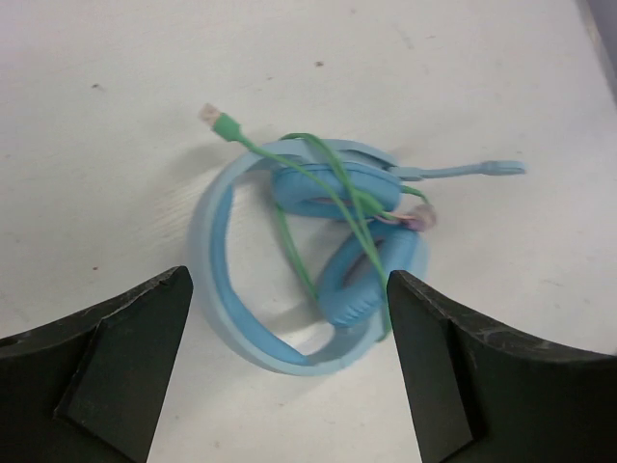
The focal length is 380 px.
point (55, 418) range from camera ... 2.8 inches
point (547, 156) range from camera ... 18.5 inches
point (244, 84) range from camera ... 14.0 inches
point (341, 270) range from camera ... 13.2 inches
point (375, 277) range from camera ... 11.5 inches
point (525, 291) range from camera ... 17.8 inches
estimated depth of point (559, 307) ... 18.4 inches
